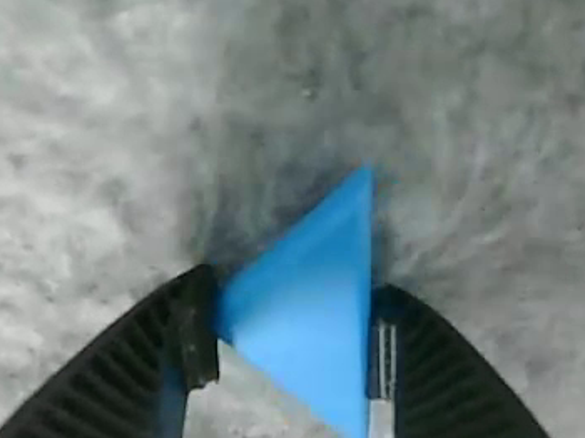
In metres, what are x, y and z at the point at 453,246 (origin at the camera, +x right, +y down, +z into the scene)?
(0.025, 0.004, 0.114)

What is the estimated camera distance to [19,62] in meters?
0.10

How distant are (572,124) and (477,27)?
2.0 cm

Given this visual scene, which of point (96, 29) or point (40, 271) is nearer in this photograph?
point (96, 29)

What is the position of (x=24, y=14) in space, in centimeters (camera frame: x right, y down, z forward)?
(-3.4, -2.6, 9.7)

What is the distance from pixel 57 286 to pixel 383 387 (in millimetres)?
54

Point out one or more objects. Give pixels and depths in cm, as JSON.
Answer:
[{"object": "blue triangle", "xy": [311, 286], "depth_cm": 10.6}]

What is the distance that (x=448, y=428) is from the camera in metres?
0.09

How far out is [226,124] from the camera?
0.10 metres

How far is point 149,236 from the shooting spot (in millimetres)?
116

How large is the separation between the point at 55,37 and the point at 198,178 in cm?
2.7

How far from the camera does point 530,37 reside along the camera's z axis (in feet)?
0.31

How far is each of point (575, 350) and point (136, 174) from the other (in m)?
0.08

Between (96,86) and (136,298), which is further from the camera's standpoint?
(136,298)

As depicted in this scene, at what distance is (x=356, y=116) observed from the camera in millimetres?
103

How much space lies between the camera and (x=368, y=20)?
0.311 ft

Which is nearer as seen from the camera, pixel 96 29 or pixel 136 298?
pixel 96 29

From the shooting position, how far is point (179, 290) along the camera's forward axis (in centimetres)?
11.3
